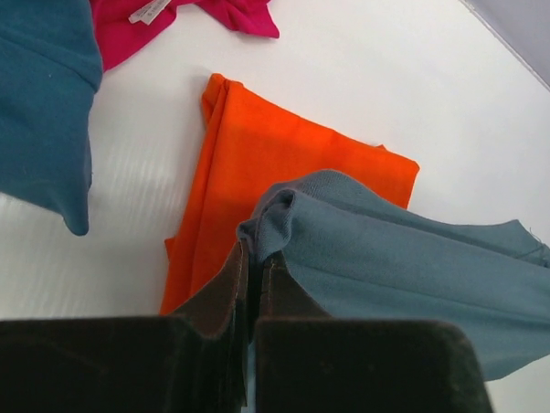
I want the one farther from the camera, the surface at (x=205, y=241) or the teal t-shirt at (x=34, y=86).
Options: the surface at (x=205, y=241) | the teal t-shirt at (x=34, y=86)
the surface at (x=205, y=241)
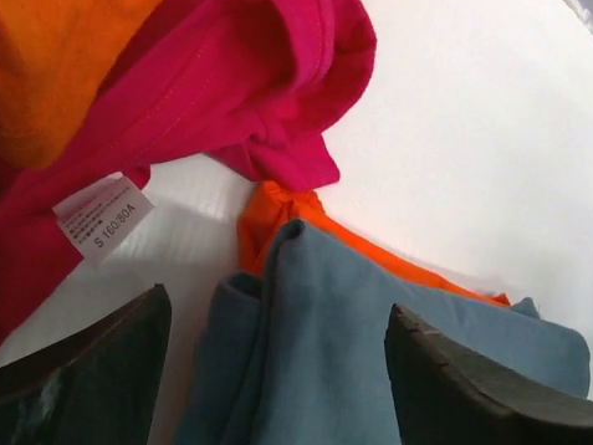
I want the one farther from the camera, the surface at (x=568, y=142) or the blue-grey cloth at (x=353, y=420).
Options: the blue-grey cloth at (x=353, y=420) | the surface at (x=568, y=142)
the surface at (x=568, y=142)
